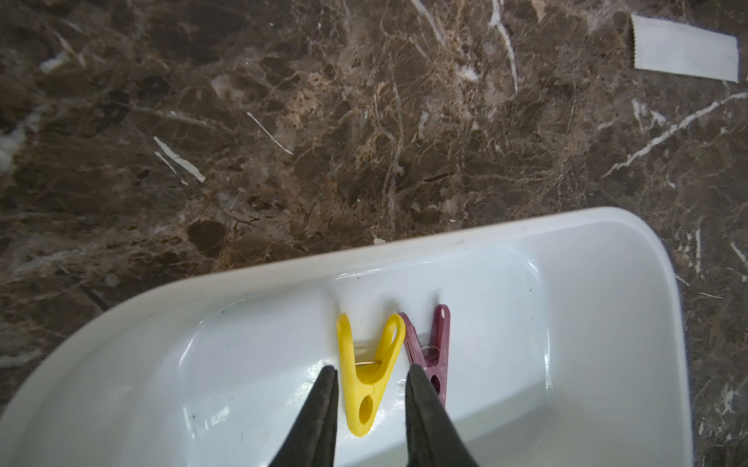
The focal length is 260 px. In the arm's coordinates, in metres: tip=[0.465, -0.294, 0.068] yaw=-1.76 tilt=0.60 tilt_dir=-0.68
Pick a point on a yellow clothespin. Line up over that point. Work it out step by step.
Yellow clothespin: pixel (364, 388)
Going straight down, the gripper lands at: (348, 346)
Gap right in the picture ≈ 0.008 m
Gap up in the picture ≈ -0.018 m
Picture right, in the arm's axes = (cos(yaw), sin(yaw)) = (cos(-1.76), sin(-1.76)) = (-0.188, -0.982)
Picture up, in the arm's axes = (-sin(yaw), cos(yaw)) = (0.982, -0.188)
Move = gap right × picture right + gap up × picture up = 0.008 × (-0.188, -0.982) + (-0.018) × (0.982, -0.188) = (-0.019, -0.004) m
Goal = tip + move = (0.465, -0.294) + (-0.019, -0.004) = (0.446, -0.298) m
Length of the move = √((-0.019)² + (-0.004)²) = 0.019 m
Lined up before the move (within 0.02 m)? 0.019 < 0.02, so yes
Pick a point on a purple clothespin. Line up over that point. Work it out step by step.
Purple clothespin: pixel (434, 347)
Going straight down, the gripper lands at: (348, 346)
Gap right in the picture ≈ 0.051 m
Gap up in the picture ≈ -0.007 m
Picture right, in the arm's axes = (cos(yaw), sin(yaw)) = (cos(-1.76), sin(-1.76)) = (-0.188, -0.982)
Picture up, in the arm's axes = (-sin(yaw), cos(yaw)) = (0.982, -0.188)
Move = gap right × picture right + gap up × picture up = 0.051 × (-0.188, -0.982) + (-0.007) × (0.982, -0.188) = (-0.016, -0.049) m
Goal = tip + move = (0.465, -0.294) + (-0.016, -0.049) = (0.449, -0.343) m
Length of the move = √((-0.016)² + (-0.049)²) = 0.052 m
Lined up before the move (within 0.02 m)? 0.052 ≥ 0.02, so no
